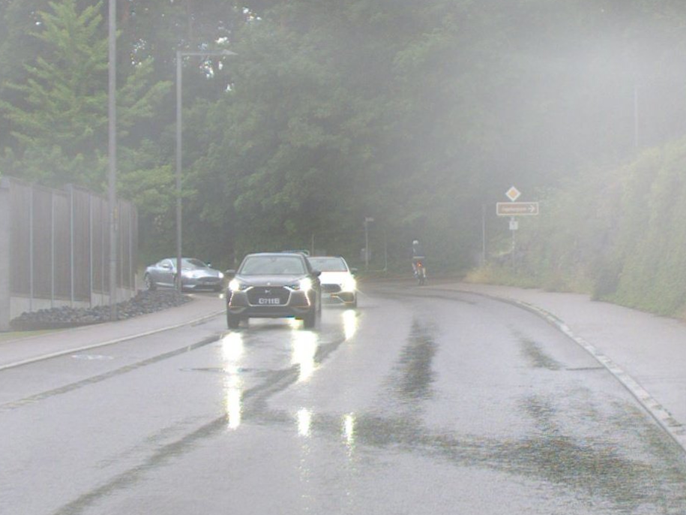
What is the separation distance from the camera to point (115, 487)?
54.3ft

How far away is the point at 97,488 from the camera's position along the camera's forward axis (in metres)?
16.5

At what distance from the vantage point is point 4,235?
53.7 meters

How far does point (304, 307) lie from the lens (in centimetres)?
5210

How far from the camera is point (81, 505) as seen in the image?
15193 mm

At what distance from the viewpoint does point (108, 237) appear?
205 feet

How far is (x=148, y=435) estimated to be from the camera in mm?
21054

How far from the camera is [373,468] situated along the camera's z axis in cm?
1847
